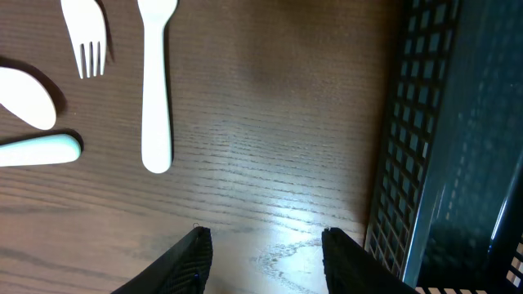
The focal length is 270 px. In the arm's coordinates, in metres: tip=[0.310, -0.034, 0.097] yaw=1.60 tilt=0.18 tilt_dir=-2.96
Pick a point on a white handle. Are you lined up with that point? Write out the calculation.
White handle: pixel (53, 149)
Spot straight below the gripper: (266, 152)
Gap right in the image ≈ -0.161 m
Gap up in the image ≈ 0.002 m
Image right, in the arm's axes = (cos(yaw), sin(yaw)) = (cos(1.60), sin(1.60)) = (-0.029, 1.000)
Image up, in the arm's axes = (-sin(yaw), cos(yaw)) = (-1.000, -0.029)
Move = gap right * image right + gap up * image up = -0.161 * (-0.029, 1.000) + 0.002 * (-1.000, -0.029) = (0.003, -0.161) m
Target = tip + move = (0.310, -0.034) + (0.003, -0.161) = (0.313, -0.195) m
Length of the move = sqrt(0.003^2 + (-0.161)^2) = 0.161 m
Lined up (within 0.02 m)? 0.161 >= 0.02, so no
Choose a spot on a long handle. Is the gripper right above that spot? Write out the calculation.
Long handle: pixel (157, 159)
Spot straight below the gripper: (266, 152)
Gap right in the image ≈ -0.082 m
Gap up in the image ≈ -0.006 m
Image right, in the arm's axes = (cos(yaw), sin(yaw)) = (cos(1.60), sin(1.60)) = (-0.029, 1.000)
Image up, in the arm's axes = (-sin(yaw), cos(yaw)) = (-1.000, -0.029)
Move = gap right * image right + gap up * image up = -0.082 * (-0.029, 1.000) + (-0.006) * (-1.000, -0.029) = (0.008, -0.082) m
Target = tip + move = (0.310, -0.034) + (0.008, -0.082) = (0.318, -0.116) m
Length of the move = sqrt(0.008^2 + (-0.082)^2) = 0.082 m
Lined up (within 0.02 m)? 0.082 >= 0.02, so no
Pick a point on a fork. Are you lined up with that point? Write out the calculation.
Fork: pixel (91, 35)
Spot straight below the gripper: (266, 152)
Gap right in the image ≈ -0.119 m
Gap up in the image ≈ 0.081 m
Image right, in the arm's axes = (cos(yaw), sin(yaw)) = (cos(1.60), sin(1.60)) = (-0.029, 1.000)
Image up, in the arm's axes = (-sin(yaw), cos(yaw)) = (-1.000, -0.029)
Move = gap right * image right + gap up * image up = -0.119 * (-0.029, 1.000) + 0.081 * (-1.000, -0.029) = (-0.078, -0.121) m
Target = tip + move = (0.310, -0.034) + (-0.078, -0.121) = (0.232, -0.155) m
Length of the move = sqrt((-0.078)^2 + (-0.121)^2) = 0.144 m
Lined up (within 0.02 m)? 0.144 >= 0.02, so no
